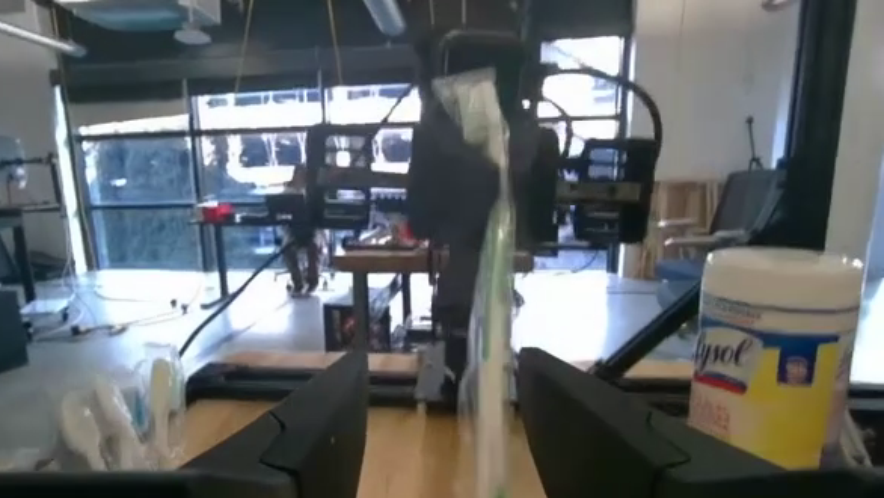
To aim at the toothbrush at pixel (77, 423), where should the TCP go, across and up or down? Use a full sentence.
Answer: In the wrist camera view, aligning the jaws with the toothbrush at pixel (77, 423) takes a move of 19.0 cm to the left and 11.1 cm down.
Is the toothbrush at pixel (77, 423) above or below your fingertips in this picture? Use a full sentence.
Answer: In the picture, the toothbrush at pixel (77, 423) is below the fingertips.
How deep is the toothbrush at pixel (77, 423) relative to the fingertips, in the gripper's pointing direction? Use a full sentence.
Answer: Measured along the approach axis, the fingertips are short of the toothbrush at pixel (77, 423) by 12.5 cm.
